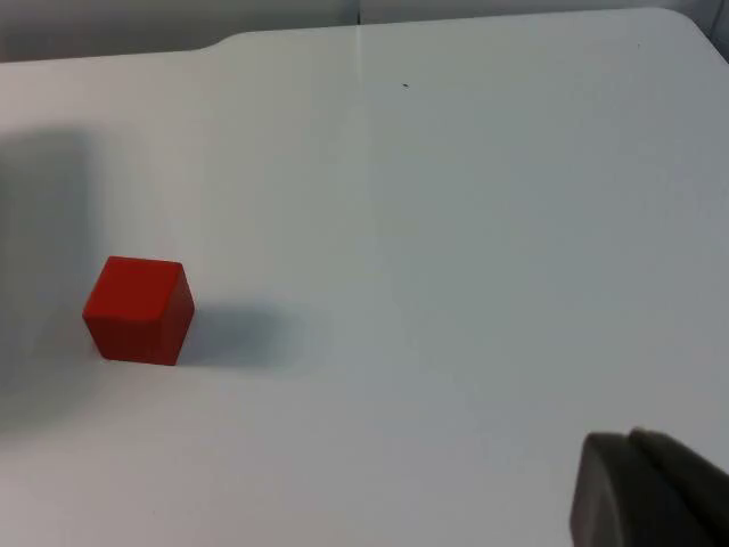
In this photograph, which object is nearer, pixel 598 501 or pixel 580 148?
pixel 598 501

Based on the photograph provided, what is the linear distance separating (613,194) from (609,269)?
0.278 ft

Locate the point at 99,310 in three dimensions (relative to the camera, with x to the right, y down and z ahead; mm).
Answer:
(-159, 10, 422)

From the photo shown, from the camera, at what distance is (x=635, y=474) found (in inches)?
3.97

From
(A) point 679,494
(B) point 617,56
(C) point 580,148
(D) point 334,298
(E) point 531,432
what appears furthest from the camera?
(B) point 617,56

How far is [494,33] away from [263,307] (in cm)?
41.9

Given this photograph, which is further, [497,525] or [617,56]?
[617,56]

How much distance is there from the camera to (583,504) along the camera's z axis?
116 mm

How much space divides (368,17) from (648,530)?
773 mm

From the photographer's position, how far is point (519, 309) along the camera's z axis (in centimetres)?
48.5

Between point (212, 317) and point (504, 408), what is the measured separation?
207 mm

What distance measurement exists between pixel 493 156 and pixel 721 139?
19.9 centimetres

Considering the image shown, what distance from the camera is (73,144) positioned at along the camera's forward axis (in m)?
0.612

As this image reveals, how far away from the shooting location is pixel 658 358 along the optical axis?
457 millimetres

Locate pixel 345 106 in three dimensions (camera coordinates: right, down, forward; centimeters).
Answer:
(-1.6, -17.3, 64.5)

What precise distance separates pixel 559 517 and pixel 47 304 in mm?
367

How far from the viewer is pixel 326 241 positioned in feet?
1.742

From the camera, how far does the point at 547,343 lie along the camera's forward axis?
465 mm

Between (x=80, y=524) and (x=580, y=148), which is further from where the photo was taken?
(x=580, y=148)

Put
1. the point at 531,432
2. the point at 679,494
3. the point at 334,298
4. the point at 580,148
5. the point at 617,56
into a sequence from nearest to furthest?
the point at 679,494
the point at 531,432
the point at 334,298
the point at 580,148
the point at 617,56

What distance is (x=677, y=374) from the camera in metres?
0.448

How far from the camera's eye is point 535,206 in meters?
0.552

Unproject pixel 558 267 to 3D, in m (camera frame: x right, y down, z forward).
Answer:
(0.143, -0.019, 0.510)
